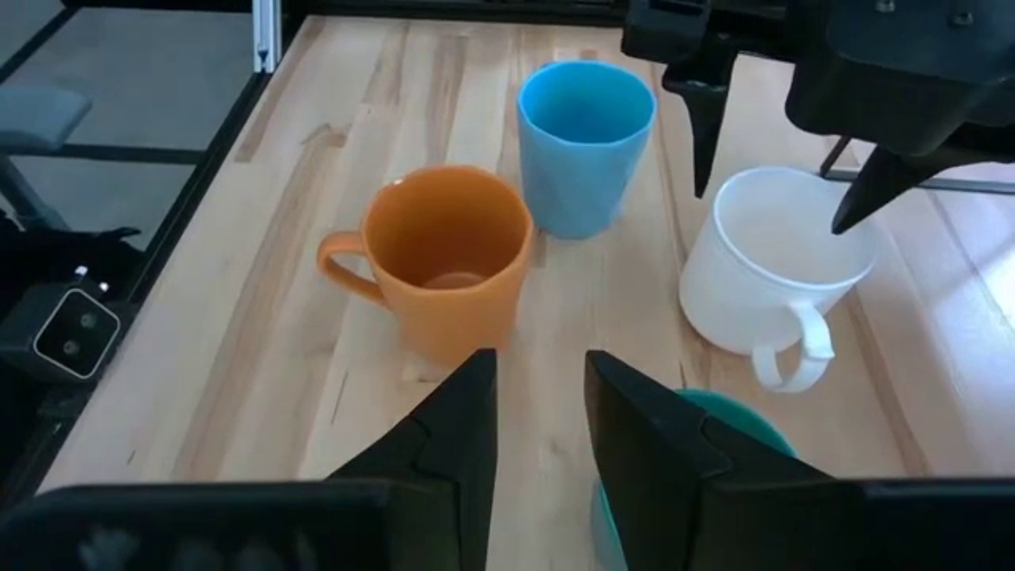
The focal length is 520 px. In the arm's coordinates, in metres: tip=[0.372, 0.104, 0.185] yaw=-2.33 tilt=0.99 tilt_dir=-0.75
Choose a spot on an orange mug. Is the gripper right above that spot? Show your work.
Orange mug: pixel (452, 252)
Spot straight below the gripper: (533, 542)
Gap right in the picture ≈ -0.046 m
Gap up in the picture ≈ 0.158 m
Picture right, in the arm's axes = (cos(yaw), sin(yaw)) = (cos(-2.33), sin(-2.33)) = (-0.688, -0.725)
Picture up, in the arm's axes = (-sin(yaw), cos(yaw)) = (0.725, -0.688)
Move = gap right × picture right + gap up × picture up = -0.046 × (-0.688, -0.725) + 0.158 × (0.725, -0.688) = (0.146, -0.075) m
New position = tip + move = (0.372, 0.104) + (0.146, -0.075) = (0.518, 0.029) m
Length of the move = √(0.146² + (-0.075)²) = 0.164 m
Lined up (within 0.02 m)? 0.164 ≥ 0.02, so no
